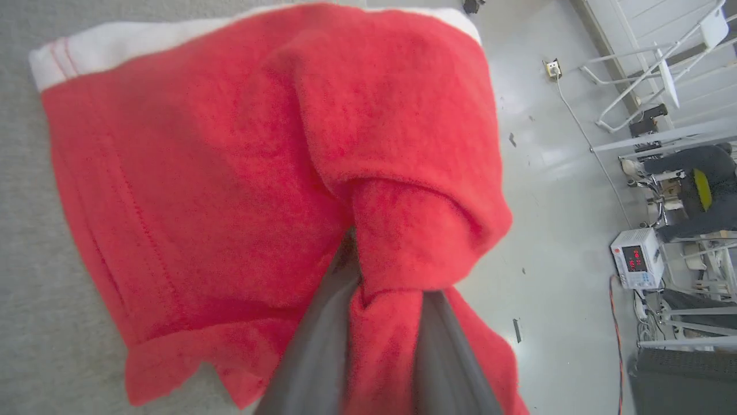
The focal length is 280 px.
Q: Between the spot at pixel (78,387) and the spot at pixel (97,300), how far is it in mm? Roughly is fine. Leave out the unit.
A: 30
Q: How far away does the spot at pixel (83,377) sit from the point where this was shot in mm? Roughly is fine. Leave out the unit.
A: 94
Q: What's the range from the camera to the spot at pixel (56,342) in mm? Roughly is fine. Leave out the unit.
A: 92
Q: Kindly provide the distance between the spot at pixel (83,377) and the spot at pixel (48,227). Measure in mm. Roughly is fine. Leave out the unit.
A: 55
